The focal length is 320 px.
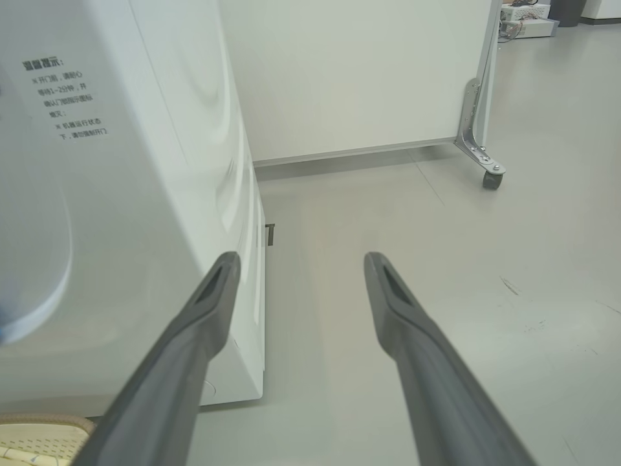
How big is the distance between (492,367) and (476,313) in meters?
0.101

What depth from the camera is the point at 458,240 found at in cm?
69.2

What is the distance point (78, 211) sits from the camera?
205mm

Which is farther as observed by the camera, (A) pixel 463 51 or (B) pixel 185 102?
(A) pixel 463 51

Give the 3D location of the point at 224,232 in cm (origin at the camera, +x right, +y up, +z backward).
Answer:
(-9.4, 0.1, -34.4)

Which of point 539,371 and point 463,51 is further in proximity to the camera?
point 463,51

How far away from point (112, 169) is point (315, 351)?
40.7cm

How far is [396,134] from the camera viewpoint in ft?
2.906

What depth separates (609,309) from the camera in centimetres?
52.2

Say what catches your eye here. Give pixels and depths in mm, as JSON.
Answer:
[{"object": "caster", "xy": [491, 181], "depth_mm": 821}]

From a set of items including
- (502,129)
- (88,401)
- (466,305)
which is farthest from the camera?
(502,129)

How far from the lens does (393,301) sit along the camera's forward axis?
90 mm

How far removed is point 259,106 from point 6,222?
65.9cm

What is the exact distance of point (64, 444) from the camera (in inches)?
12.67

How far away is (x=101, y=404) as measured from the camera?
37.5cm

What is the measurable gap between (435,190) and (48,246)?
82.9 cm

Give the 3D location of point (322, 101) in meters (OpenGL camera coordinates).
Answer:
(0.028, 0.322, -0.813)

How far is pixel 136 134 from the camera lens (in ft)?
0.602
